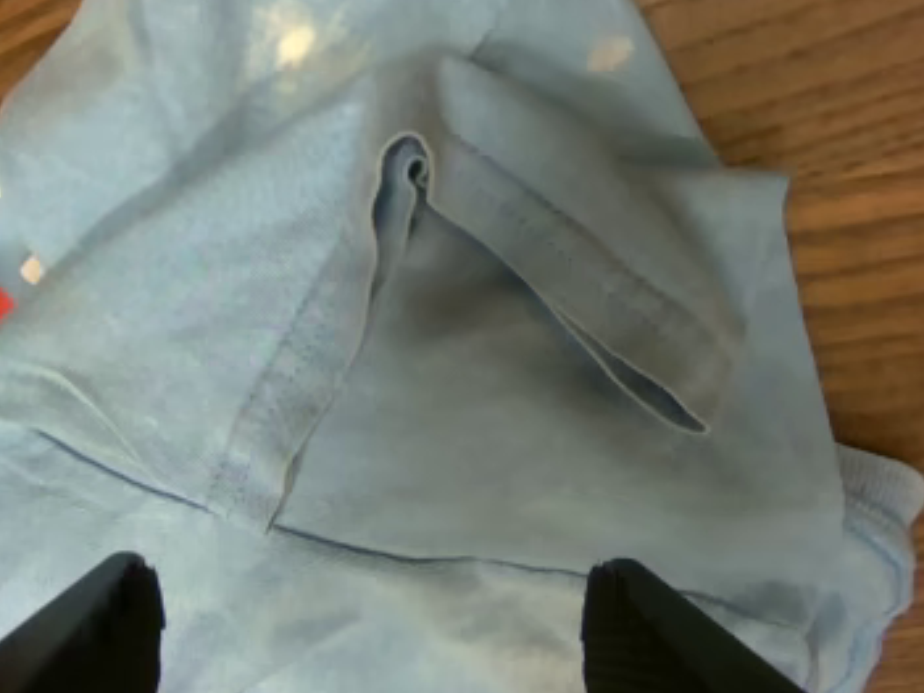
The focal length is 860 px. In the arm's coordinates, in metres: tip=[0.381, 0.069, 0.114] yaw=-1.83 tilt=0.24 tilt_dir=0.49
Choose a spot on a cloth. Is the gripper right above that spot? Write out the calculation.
Cloth: at (319, 322)
Where the gripper would land: (446, 329)
Error right in the picture: about -0.027 m
Error up in the picture: about 0.002 m
Picture right, in the arm's axes = (cos(yaw), sin(yaw)) = (cos(-1.83), sin(-1.83)) = (-0.256, -0.967)
Picture up, in the arm's axes = (-sin(yaw), cos(yaw)) = (0.967, -0.256)
Move = error right * picture right + error up * picture up = -0.027 * (-0.256, -0.967) + 0.002 * (0.967, -0.256) = (0.009, 0.026) m
Goal = tip + move = (0.381, 0.069) + (0.009, 0.026) = (0.390, 0.095) m
Length of the move = sqrt(0.009^2 + 0.026^2) = 0.028 m
Lined up (within 0.02 m)? 0.028 >= 0.02, so no
